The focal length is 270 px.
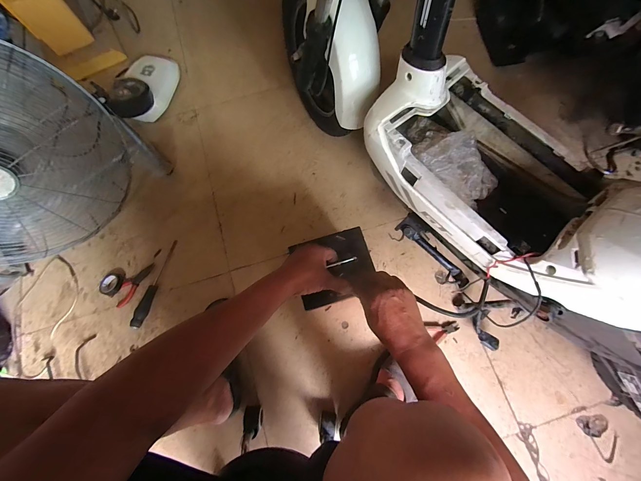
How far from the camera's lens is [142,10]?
1.10 meters

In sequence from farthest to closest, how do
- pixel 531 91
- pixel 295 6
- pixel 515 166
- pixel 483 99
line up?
pixel 531 91, pixel 295 6, pixel 515 166, pixel 483 99

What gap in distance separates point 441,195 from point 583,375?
0.65 meters

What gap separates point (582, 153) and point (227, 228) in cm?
111.1

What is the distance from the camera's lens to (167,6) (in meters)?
1.13

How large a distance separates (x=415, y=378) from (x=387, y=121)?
433 millimetres

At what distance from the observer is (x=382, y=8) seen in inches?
22.08

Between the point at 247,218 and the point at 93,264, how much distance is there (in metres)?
0.46

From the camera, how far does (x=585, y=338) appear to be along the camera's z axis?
0.45m

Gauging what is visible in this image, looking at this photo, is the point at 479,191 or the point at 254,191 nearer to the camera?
the point at 479,191

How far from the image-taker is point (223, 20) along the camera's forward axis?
1084 millimetres

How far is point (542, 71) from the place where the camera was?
2.998ft

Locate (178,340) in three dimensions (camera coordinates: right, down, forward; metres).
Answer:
(-0.160, 0.113, 0.307)

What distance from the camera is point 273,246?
0.80m

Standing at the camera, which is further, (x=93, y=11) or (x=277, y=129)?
(x=93, y=11)

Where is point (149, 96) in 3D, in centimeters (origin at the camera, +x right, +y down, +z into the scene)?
(-57.0, -48.1, 90.7)

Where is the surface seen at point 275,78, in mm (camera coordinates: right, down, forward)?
(-162, -586, 979)

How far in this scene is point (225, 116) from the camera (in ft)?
3.06

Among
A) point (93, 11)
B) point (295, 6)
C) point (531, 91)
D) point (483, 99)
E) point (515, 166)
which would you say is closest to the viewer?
point (483, 99)

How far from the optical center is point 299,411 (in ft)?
2.25

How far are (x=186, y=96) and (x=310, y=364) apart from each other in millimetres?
981

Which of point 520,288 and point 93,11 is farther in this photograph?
point 93,11

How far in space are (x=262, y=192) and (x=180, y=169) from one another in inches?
11.05
